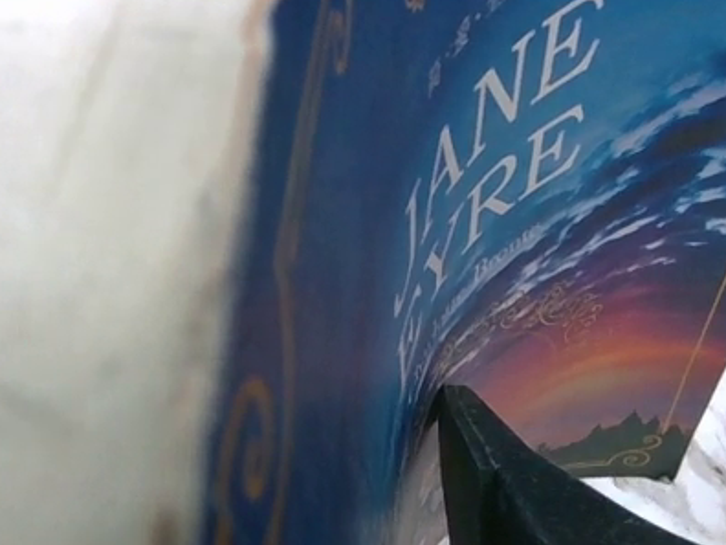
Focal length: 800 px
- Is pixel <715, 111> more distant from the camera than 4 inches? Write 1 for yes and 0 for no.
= 1
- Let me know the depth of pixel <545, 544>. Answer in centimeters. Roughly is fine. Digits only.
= 7
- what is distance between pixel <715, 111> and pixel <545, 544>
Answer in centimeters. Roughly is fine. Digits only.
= 10
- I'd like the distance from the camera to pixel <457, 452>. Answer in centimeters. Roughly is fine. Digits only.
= 11
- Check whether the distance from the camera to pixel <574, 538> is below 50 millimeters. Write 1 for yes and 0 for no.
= 0
